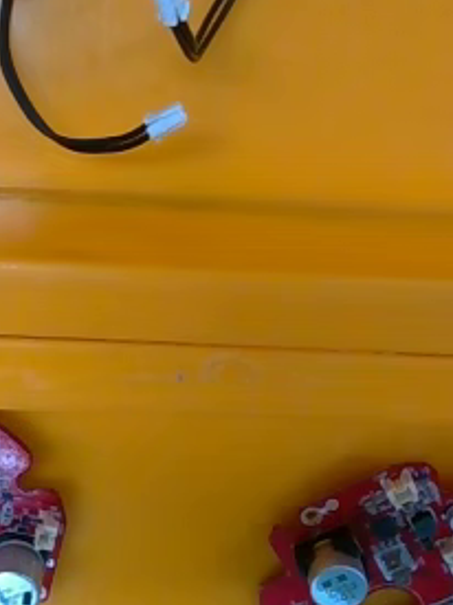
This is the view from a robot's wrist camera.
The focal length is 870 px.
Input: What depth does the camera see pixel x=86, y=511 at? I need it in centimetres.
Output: 24.6 centimetres
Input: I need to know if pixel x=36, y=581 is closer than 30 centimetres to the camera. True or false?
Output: true
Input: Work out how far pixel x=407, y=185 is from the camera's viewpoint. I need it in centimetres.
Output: 23.8 centimetres
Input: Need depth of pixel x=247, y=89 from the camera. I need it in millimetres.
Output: 225 millimetres
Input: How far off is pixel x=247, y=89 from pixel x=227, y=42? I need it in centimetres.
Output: 1.2 centimetres
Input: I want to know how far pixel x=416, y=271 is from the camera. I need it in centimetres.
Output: 18.2 centimetres
